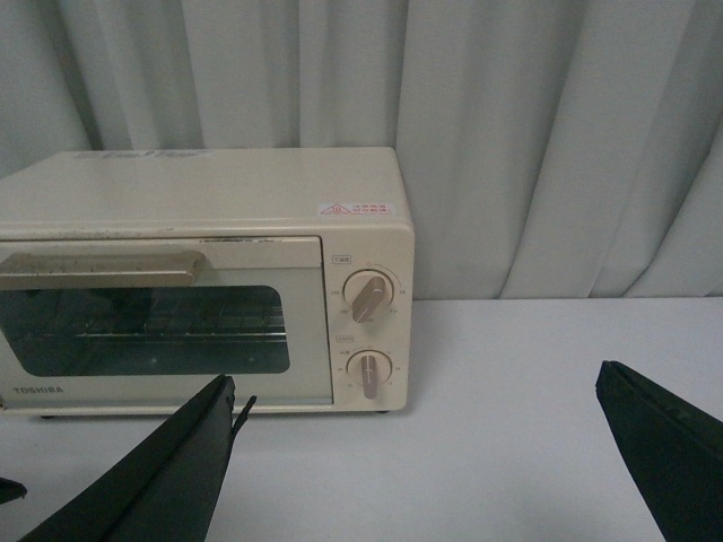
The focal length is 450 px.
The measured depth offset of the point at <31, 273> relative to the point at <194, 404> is 20.1 centimeters.
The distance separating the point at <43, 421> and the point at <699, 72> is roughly 71.1 centimeters.
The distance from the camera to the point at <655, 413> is 8.2 centimeters.
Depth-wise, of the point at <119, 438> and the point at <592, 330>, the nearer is the point at <119, 438>.
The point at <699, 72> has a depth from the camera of 42.7 centimeters.
